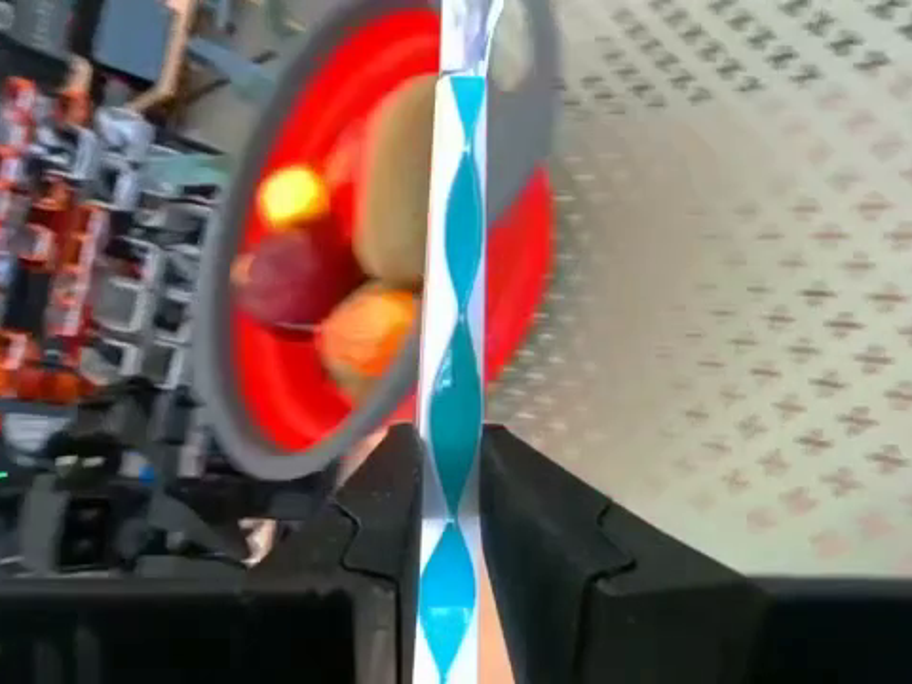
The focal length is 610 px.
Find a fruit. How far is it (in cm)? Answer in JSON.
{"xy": [396, 149], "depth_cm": 18.8}
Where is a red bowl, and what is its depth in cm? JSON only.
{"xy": [384, 54], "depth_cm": 26.5}
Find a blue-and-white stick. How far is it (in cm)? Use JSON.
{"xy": [451, 344], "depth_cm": 10.0}
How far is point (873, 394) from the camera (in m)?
0.151
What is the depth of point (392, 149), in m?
0.189
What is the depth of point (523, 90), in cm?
15.7
